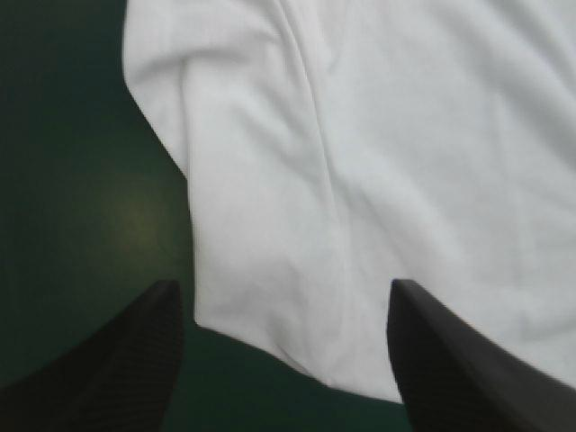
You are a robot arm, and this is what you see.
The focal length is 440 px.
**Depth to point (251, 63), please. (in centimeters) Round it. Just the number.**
23

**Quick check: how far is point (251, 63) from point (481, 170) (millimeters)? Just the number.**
131

